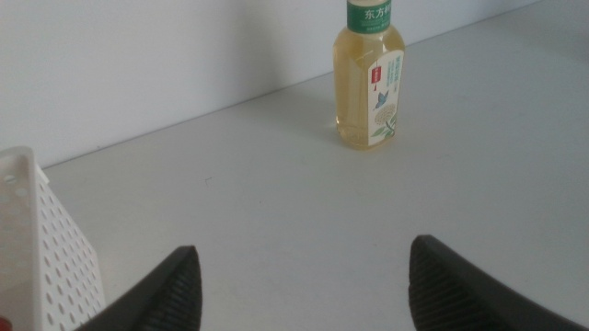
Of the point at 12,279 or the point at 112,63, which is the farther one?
the point at 112,63

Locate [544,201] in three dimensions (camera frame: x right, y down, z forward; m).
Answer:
(0.252, 0.036, 0.421)

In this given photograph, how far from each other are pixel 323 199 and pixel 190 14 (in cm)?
26.6

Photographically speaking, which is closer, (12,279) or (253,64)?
(12,279)

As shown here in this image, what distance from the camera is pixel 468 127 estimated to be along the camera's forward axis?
510 millimetres

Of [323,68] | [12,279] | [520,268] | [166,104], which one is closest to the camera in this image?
[520,268]

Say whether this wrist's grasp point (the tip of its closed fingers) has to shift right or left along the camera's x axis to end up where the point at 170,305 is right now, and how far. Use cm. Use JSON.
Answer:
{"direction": "left", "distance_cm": 3.2}

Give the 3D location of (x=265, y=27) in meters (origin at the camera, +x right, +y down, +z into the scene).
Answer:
(-0.037, -0.178, 0.536)

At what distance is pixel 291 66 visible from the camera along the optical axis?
1.947 feet

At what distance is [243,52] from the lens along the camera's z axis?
0.550 m

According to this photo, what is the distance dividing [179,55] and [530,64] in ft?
1.541

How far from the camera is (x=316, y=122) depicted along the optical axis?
557mm

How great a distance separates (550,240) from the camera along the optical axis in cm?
39.1

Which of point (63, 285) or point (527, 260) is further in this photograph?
point (527, 260)

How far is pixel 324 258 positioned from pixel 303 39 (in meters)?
0.310

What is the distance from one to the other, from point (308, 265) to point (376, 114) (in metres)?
0.176

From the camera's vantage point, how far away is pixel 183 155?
1.778 ft

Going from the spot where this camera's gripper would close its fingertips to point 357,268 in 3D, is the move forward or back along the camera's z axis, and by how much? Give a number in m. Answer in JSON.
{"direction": "forward", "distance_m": 0.279}

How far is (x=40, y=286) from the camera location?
0.263 m

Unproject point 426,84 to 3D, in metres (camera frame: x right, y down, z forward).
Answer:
(0.184, -0.113, 0.581)

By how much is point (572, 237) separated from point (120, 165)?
0.516 m

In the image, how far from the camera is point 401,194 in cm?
45.3

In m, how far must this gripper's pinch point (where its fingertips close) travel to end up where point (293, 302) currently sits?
0.280

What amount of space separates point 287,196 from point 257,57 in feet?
0.677

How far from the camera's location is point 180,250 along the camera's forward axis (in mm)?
112

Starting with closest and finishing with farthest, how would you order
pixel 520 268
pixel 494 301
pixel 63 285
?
pixel 494 301 → pixel 63 285 → pixel 520 268

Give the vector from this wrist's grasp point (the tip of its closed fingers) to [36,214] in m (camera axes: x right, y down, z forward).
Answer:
(-0.193, 0.005, 0.188)
